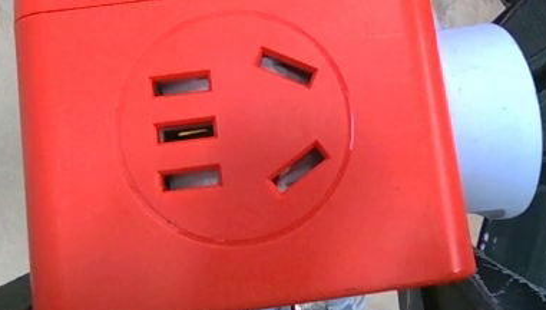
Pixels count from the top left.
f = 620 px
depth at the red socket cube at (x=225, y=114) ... 8.0 cm
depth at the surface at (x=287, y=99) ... 8.0 cm
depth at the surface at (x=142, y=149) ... 7.9 cm
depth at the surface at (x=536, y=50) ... 13.4 cm
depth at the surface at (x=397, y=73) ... 8.1 cm
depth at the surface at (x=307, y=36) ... 8.1 cm
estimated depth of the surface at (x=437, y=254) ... 7.9 cm
